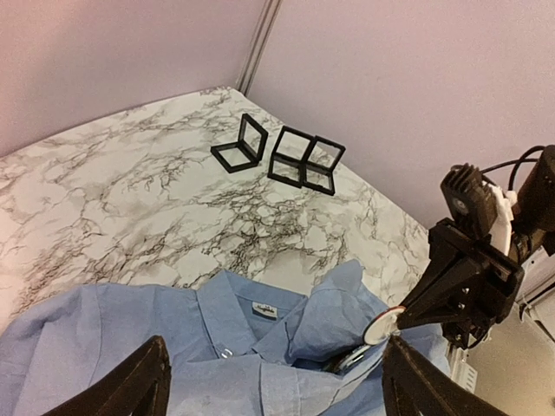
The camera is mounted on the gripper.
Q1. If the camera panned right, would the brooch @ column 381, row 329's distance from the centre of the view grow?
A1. no

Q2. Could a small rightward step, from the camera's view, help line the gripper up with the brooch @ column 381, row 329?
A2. yes

